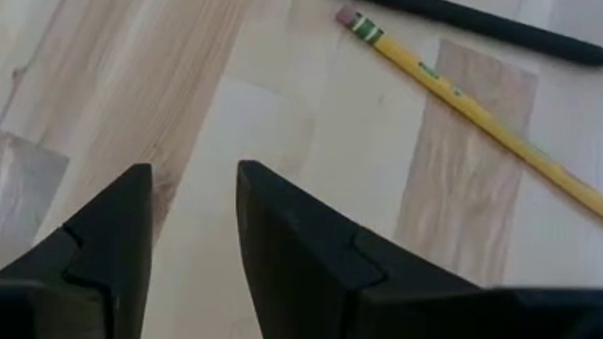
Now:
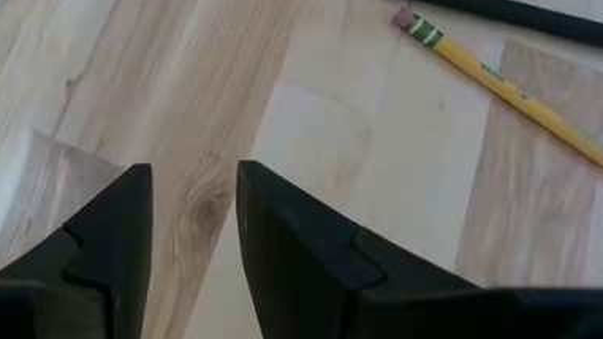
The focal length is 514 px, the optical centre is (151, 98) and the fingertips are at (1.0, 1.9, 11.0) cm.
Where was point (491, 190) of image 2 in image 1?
[424, 183]
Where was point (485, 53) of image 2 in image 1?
[422, 51]
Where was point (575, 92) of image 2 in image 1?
[504, 90]
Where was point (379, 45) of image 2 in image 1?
[322, 41]
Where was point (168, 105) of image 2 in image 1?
[114, 97]
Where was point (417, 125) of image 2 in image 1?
[357, 120]
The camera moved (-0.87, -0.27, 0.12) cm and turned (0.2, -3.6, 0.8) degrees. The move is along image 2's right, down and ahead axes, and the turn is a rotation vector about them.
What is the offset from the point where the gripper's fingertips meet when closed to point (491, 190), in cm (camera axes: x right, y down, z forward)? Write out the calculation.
In image 1: (424, 183)
Lens distortion: small
Without the rotation = (424, 183) rotated by (-0.2, 3.6, -0.8) degrees = (468, 184)
Parallax in x = 468 - 491 = -23 px
Pixels from centre = 468 - 151 = 317 px
Depth = (focal length * move right - pixels from centre * move ahead) / parallax = (514 * (-0.87) - 317 * 0.12) / (-23) = (-447.18 - 38.04) / (-23) = -485.22 / (-23) = 21.1 cm
Right of the camera = (x - centre x) * depth / focal length = (491 - 151) * 21.1 / 514 = 14.0 cm
Down from the camera = (y - centre y) * depth / focal length = (190 - 98) * 21.1 / 514 = 3.8 cm
From the fingertips = (right, down, depth) - fingertips = (14.0, 3.8, 21.1) - (1.0, 1.9, 11.0) = (13.0, 1.9, 10.1) cm
Between the fingers? no
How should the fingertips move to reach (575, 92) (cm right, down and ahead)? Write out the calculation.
In image 1: (504, 90)
Lens distortion: small, but the shift is too small to rely on once the turn is undone
Depth: about 21.4 cm
Right of the camera: about 17.9 cm
Down from the camera: about -0.3 cm
From the fingertips = (right, down, depth) - fingertips = (17.9, -0.3, 21.4) - (1.0, 1.9, 11.0) = (16.9, -2.2, 10.4) cm
Between the fingers? no
